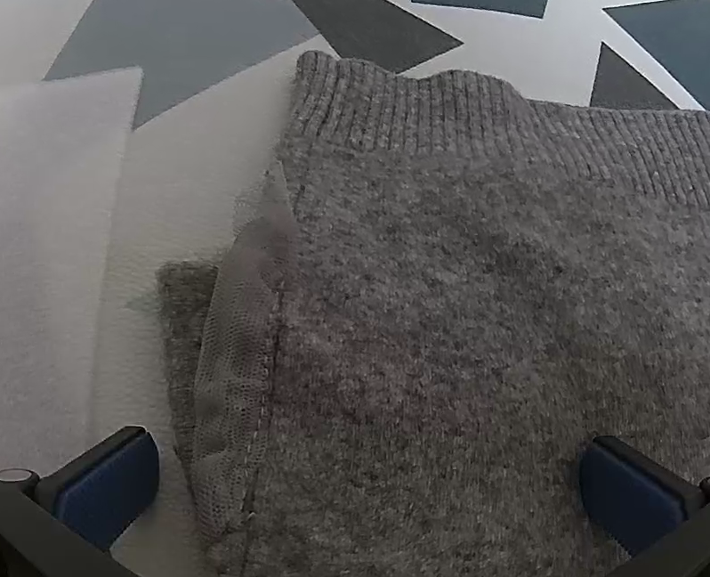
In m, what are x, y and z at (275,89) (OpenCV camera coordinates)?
(-0.029, -0.072, 0.231)

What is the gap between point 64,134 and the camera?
210mm

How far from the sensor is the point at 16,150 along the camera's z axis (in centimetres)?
20.5

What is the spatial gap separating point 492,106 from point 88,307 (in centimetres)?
14.7

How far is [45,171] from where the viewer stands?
200 mm

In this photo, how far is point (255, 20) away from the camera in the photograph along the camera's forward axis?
0.253 meters

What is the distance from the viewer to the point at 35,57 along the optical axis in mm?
234

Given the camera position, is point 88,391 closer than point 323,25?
Yes

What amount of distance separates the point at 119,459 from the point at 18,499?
0.123 feet

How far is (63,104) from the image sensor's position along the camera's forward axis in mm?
218

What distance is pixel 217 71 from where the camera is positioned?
0.764 ft

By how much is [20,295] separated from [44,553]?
0.121 metres

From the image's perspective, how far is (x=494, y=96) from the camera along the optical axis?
22.2 cm

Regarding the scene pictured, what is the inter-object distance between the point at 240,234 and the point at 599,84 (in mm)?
171

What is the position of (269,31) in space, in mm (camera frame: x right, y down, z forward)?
(-35, -102, 249)

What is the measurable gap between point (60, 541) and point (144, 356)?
9.6cm

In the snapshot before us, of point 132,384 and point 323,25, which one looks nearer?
point 132,384

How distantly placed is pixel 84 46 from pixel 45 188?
0.077 m

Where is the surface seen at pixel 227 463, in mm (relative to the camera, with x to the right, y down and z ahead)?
(-28, 39, 141)

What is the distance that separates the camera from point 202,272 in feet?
0.596
